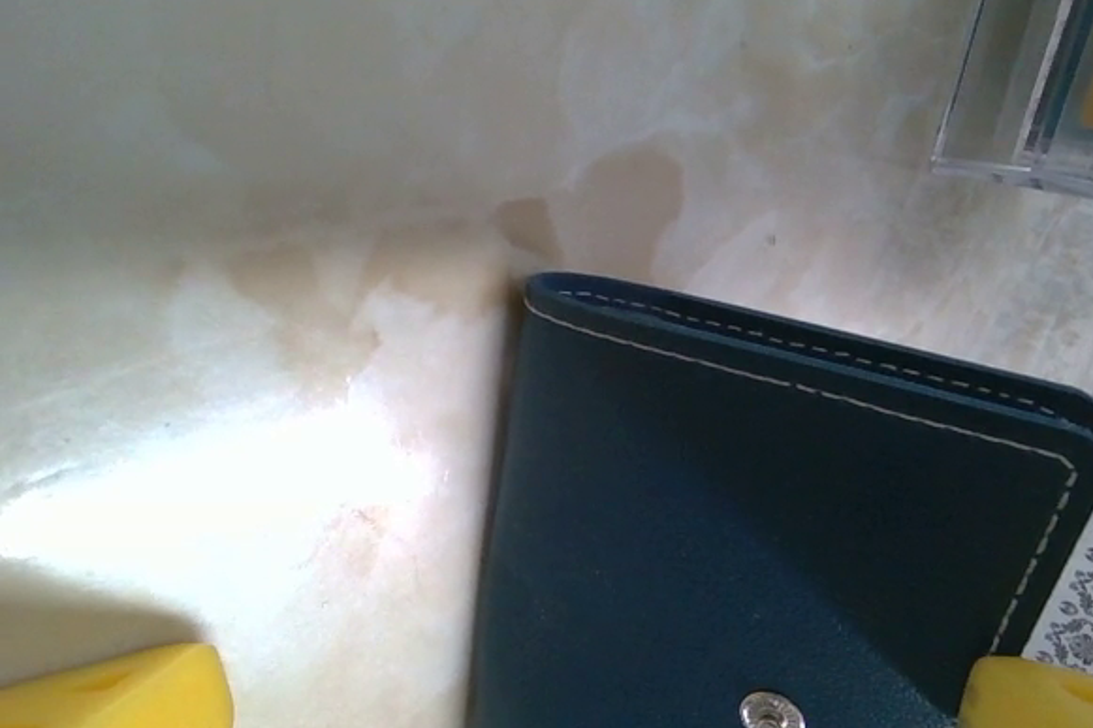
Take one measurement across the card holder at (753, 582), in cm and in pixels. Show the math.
Actual span ≈ 7.9 cm
Edge pixels: (482, 560), (1035, 623)
Apparent span = √((1035 - 482)² + (623 - 560)²) = 557 px
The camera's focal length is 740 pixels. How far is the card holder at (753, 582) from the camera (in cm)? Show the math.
Distance from the camera = focal length · actual span / apparent span = 740 · 7.9 / 557 = 10.5 cm
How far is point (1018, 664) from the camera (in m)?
0.085
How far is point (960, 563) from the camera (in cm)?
9.0
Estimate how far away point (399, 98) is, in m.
0.085
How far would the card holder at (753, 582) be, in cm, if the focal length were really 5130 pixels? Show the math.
Distance from the camera = focal length · actual span / apparent span = 5130 · 7.9 / 557 = 72.8 cm
